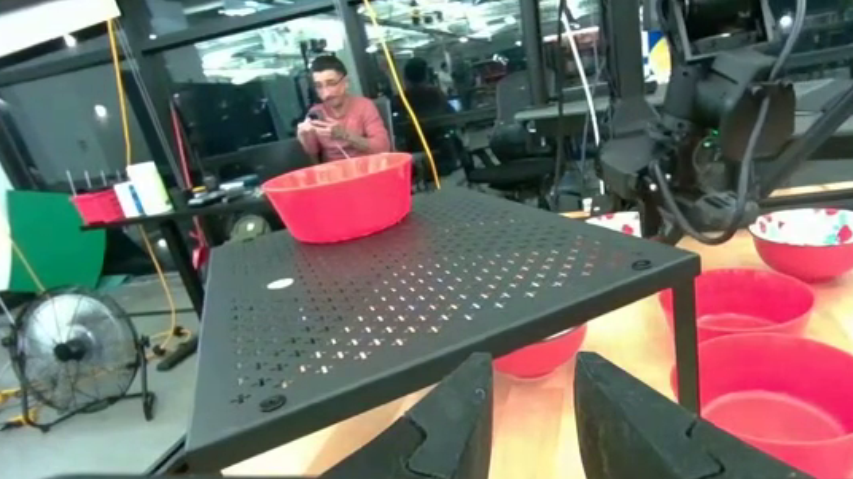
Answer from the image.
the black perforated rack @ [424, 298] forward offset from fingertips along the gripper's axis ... 14.8 centimeters.
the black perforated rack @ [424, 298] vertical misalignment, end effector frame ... 4.0 centimeters down.
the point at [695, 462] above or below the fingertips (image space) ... Below.
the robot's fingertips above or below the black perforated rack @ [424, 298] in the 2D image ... Below.
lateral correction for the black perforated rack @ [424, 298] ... Left.
